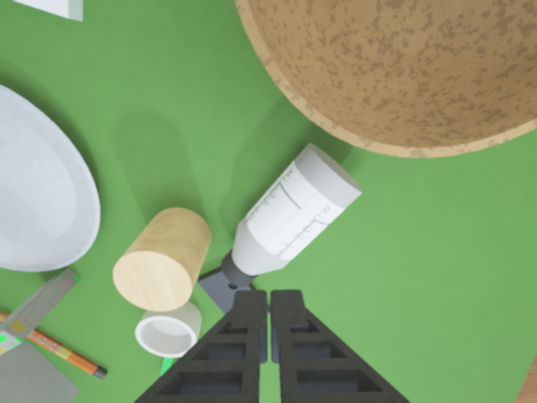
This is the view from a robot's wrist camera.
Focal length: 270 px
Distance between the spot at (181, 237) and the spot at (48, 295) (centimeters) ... 14.0
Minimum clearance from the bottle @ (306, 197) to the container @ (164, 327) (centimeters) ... 7.9
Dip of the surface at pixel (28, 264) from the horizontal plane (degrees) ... 29
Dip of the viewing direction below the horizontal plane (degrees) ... 64
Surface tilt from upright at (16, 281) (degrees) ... 90
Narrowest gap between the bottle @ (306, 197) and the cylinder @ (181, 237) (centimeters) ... 1.4
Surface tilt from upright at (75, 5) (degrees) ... 0
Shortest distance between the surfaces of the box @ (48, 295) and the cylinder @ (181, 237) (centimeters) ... 8.9
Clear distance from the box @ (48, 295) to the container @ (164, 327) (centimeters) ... 6.7
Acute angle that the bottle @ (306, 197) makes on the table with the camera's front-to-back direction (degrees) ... 35
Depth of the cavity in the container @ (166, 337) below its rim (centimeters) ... 2.0
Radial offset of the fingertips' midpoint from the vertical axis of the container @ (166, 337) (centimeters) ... 18.5
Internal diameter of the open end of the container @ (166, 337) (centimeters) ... 4.9
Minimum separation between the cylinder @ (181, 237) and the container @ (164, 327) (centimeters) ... 4.8
